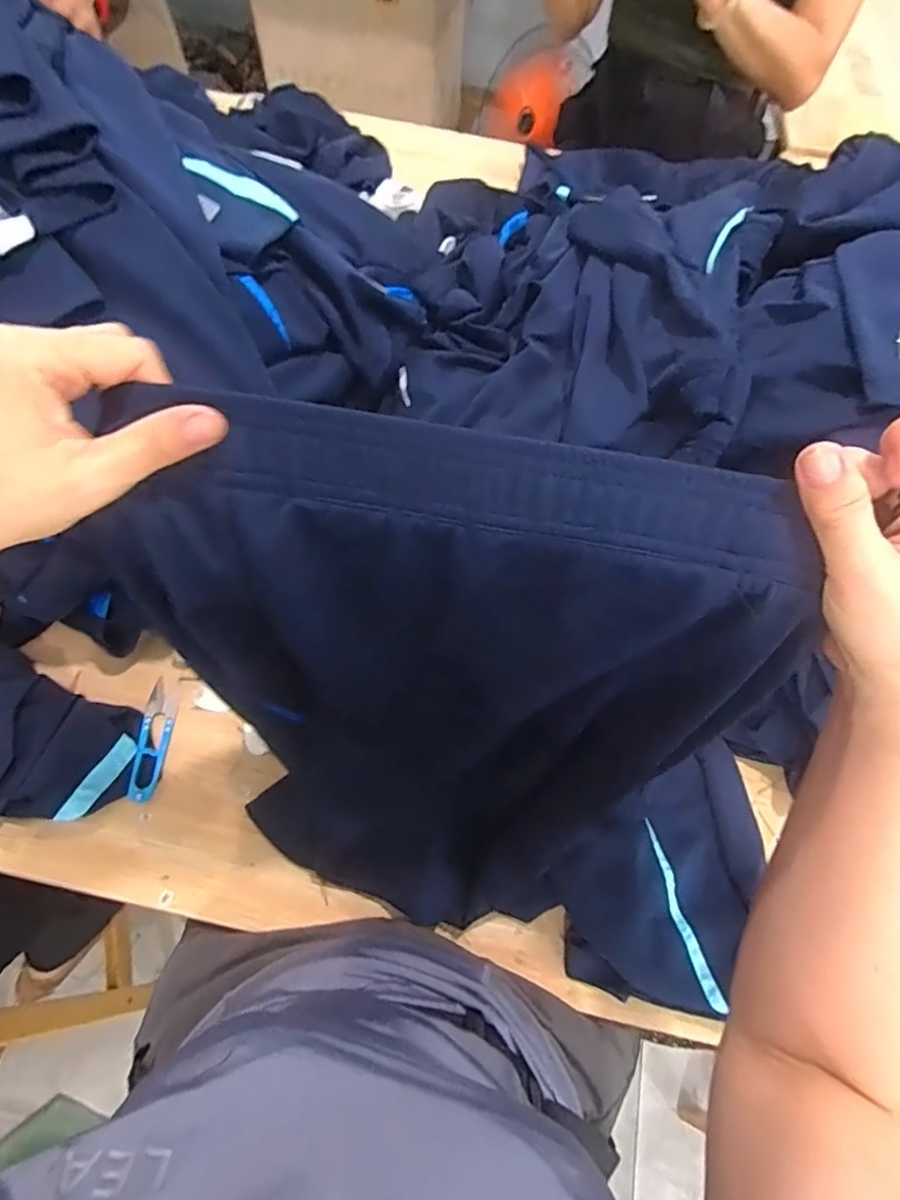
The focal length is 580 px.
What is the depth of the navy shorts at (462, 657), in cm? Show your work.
Endpoints: (111, 573), (822, 573)
Actual size ≈ 45.0 cm
Size in pixels = 822 − 111 = 711 px
Distance = focal length × actual size / size in pixels = 580 × 45.0 / 711 = 36.7 cm
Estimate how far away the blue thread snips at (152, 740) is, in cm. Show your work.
Endpoints: (163, 677), (136, 803)
Actual size ≈ 12.7 cm
Size in pixels = √((163 − 136)² + (803 − 677)²) = 129 px
Distance = focal length × actual size / size in pixels = 580 × 12.7 / 129 = 57.1 cm
